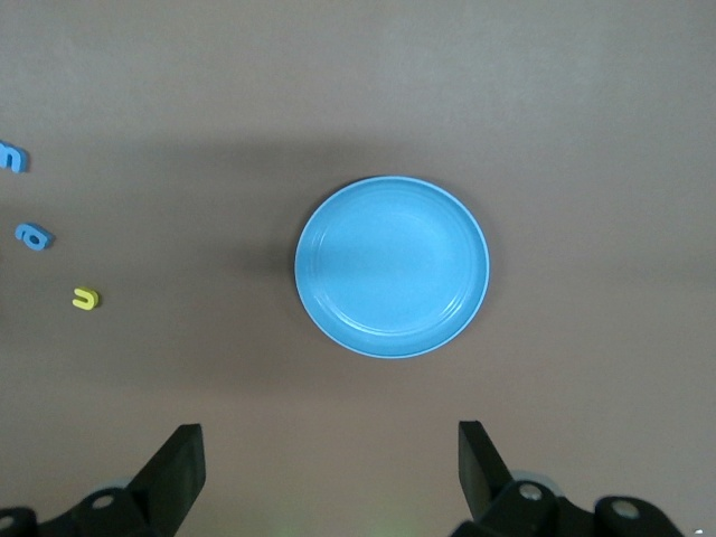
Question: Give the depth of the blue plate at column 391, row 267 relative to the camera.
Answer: 45.9 cm.

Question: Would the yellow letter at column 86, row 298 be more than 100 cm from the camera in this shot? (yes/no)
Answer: No.

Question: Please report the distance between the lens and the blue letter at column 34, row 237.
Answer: 47.4 cm.

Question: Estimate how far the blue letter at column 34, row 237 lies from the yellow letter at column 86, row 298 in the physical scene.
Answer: 8.5 cm.

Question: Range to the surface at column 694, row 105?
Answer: 39.2 cm.

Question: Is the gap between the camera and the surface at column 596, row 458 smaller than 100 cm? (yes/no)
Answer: Yes.

